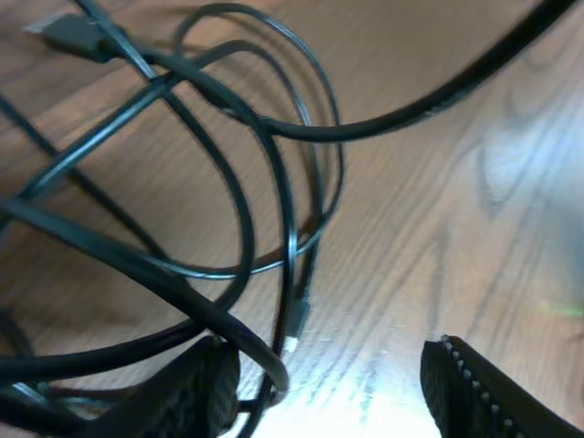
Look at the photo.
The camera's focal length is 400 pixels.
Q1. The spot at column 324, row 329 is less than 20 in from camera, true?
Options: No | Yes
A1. Yes

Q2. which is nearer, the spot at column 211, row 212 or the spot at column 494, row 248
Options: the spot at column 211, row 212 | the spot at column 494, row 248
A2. the spot at column 211, row 212

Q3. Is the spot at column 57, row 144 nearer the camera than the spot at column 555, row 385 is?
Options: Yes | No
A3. Yes

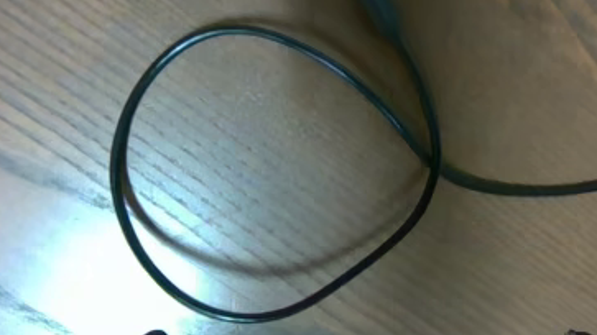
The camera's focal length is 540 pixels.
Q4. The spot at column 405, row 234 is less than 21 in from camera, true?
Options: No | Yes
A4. Yes

